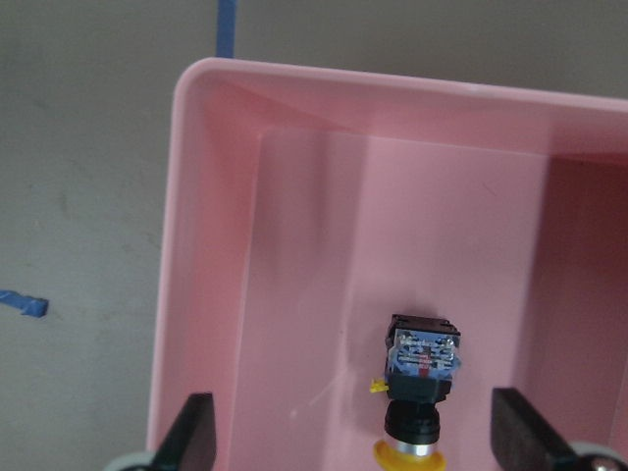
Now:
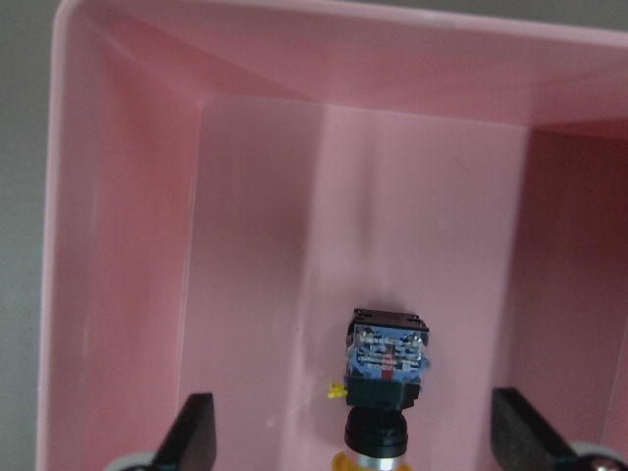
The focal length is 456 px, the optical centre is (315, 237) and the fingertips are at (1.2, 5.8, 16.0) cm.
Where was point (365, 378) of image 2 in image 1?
[404, 375]
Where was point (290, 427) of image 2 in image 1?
[334, 418]
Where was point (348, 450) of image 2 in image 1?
[388, 438]
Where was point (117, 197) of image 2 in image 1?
[205, 220]
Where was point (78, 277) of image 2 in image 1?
[181, 289]
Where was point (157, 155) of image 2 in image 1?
[230, 182]
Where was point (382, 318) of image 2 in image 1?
[418, 323]
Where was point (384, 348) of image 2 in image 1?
[421, 350]
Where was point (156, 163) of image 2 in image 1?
[229, 188]
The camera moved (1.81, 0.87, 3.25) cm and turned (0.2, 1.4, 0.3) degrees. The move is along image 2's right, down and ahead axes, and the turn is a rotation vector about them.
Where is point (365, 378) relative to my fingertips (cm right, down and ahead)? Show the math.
In image 1: (404, 375)
Lens distortion: small
Corrected for the turn = (404, 375) rotated by (-0.2, -1.4, -0.3) degrees = (393, 376)
Parallax in x = 393 - 365 = 28 px
Pixels from centre = 393 - 315 = 78 px
Depth = (focal length * move right - pixels from centre * move ahead) / parallax = (456 * 1.81 - 78 * 3.25) / 28 = (825.36 - 253.5) / 28 = 571.86 / 28 = 20.4 cm
Right of the camera = (x - centre x) * depth / focal length = (365 - 315) * 20.4 / 456 = 2.2 cm
Down from the camera = (y - centre y) * depth / focal length = (378 - 237) * 20.4 / 456 = 6.3 cm
From the fingertips = (right, down, depth) - fingertips = (2.2, 6.3, 20.4) - (1.2, 5.8, 16.0) = (1.0, 0.5, 4.4) cm
Between the fingers? no
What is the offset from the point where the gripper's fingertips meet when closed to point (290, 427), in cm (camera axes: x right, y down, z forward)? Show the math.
In image 1: (334, 418)
Lens distortion: small
Corrected for the turn = (334, 418) rotated by (-0.2, -1.4, -0.3) degrees = (324, 420)
Parallax in x = 324 - 290 = 34 px
Pixels from centre = 324 - 315 = 9 px
Depth = (focal length * move right - pixels from centre * move ahead) / parallax = (456 * 1.81 - 9 * 3.25) / 34 = (825.36 - 29.25) / 34 = 796.11 / 34 = 23.4 cm
Right of the camera = (x - centre x) * depth / focal length = (290 - 315) * 23.4 / 456 = -1.3 cm
Down from the camera = (y - centre y) * depth / focal length = (427 - 237) * 23.4 / 456 = 9.8 cm
From the fingertips = (right, down, depth) - fingertips = (-1.3, 9.8, 23.4) - (1.2, 5.8, 16.0) = (-2.5, 4.0, 7.4) cm
Between the fingers? no
